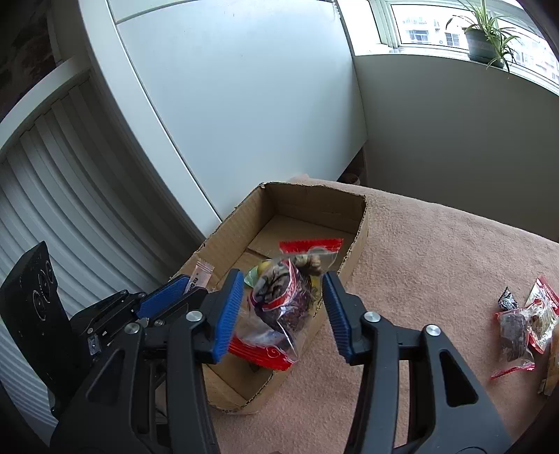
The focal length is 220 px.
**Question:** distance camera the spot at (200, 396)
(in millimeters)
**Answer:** approx. 41 mm

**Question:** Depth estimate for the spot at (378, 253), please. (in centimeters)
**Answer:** approx. 24.6 cm

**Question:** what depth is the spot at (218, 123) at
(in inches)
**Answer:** approx. 11.2 in

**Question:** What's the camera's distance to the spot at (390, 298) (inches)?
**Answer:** approx. 7.9 in

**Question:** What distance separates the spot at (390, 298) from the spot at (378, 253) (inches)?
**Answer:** approx. 2.5 in

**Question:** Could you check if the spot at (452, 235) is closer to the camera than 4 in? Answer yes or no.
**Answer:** no

